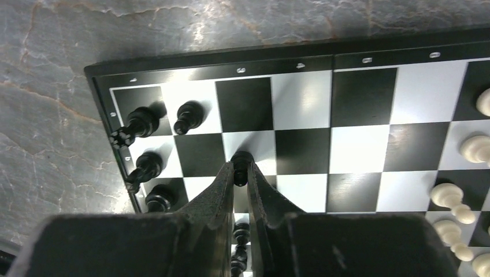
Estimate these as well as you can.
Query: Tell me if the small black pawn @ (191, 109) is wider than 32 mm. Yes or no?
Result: No
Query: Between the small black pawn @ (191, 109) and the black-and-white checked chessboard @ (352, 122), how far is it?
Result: 92 mm
